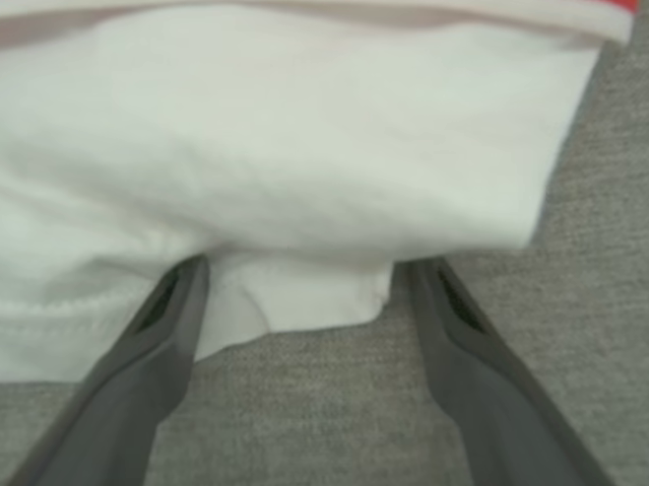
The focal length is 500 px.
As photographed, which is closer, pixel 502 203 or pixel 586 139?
pixel 502 203

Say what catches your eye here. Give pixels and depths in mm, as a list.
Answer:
- white hem (206, 167): 76 mm

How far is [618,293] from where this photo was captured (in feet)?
0.303

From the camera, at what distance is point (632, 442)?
0.284 feet

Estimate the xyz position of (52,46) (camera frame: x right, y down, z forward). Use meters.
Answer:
(-0.046, -0.034, 0.081)

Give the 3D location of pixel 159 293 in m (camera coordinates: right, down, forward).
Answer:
(-0.030, 0.009, 0.090)

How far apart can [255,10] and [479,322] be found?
6.3cm

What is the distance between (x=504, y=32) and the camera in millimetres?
82

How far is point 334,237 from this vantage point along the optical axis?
81 mm

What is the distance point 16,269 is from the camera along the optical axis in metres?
0.082

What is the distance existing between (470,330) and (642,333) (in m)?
0.032

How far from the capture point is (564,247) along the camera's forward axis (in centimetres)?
9.5

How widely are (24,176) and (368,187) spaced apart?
57mm

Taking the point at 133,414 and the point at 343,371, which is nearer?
the point at 133,414

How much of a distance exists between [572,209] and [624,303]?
19mm

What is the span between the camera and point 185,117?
0.076 metres

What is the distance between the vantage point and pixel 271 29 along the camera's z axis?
0.080m
